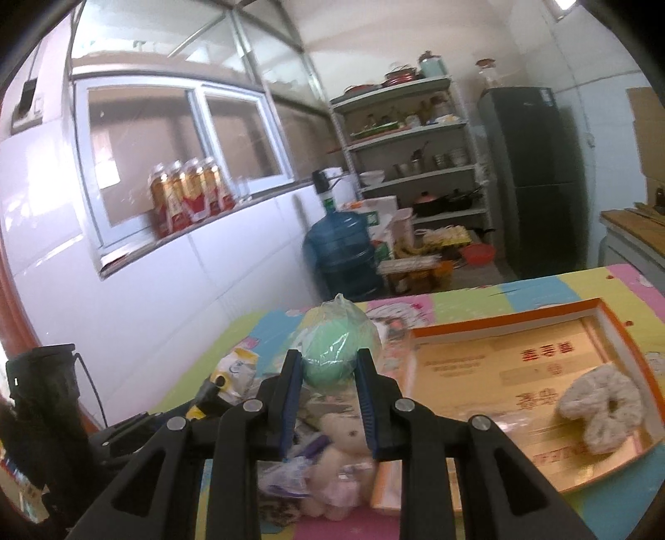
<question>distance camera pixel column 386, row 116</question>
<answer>It's 70.3 inches away.</answer>
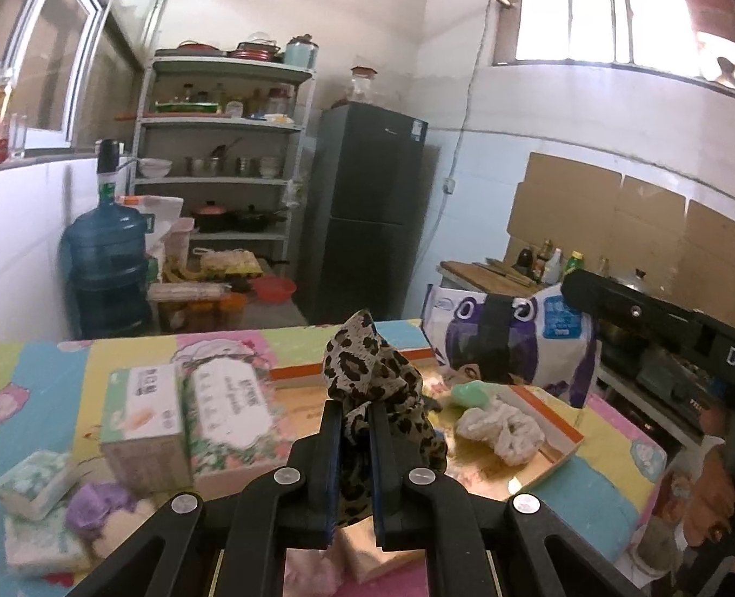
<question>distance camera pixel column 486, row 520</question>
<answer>It's 2.5 inches away.</answer>
